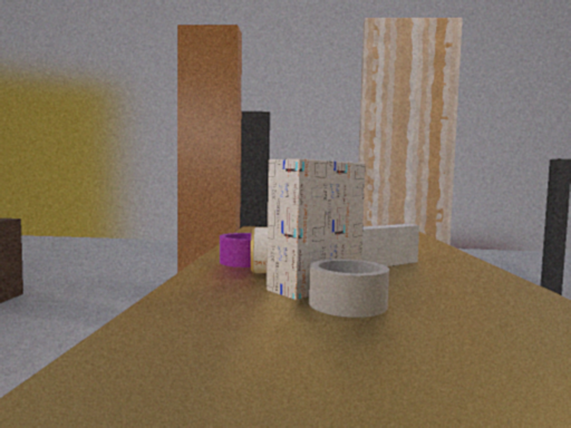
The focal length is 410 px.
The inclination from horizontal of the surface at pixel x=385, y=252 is 90°.
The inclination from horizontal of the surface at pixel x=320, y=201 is 90°.
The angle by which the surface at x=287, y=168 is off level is 90°.
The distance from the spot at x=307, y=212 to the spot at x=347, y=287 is 11 cm.
